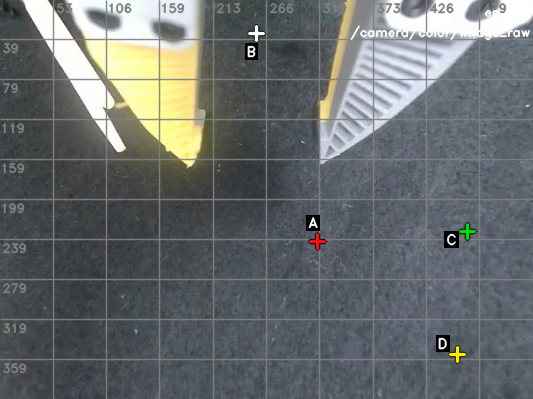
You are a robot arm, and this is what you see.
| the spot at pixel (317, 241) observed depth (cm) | 13.7 |
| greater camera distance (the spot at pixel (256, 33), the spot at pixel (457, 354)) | spot at pixel (256, 33) |
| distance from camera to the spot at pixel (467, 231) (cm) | 13.4 |
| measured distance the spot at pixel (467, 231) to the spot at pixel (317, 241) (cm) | 5.3 |
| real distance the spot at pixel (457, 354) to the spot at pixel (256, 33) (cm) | 14.7 |
